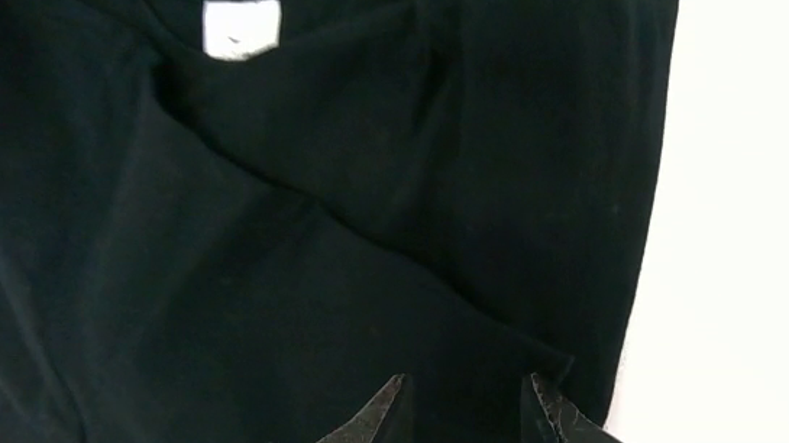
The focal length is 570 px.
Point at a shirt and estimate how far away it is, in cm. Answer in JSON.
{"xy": [291, 239], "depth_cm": 17.1}
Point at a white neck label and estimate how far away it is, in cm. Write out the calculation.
Location: (242, 25)
Edges: (241, 2), (241, 60)
Size in pixels = 60 - 2 = 58 px
Actual size ≈ 1.8 cm
Depth = focal length * actual size / size in pixels = 570 * 1.8 / 58 = 17.7 cm
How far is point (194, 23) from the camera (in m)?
0.179
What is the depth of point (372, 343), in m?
0.169
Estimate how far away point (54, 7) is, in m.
0.185
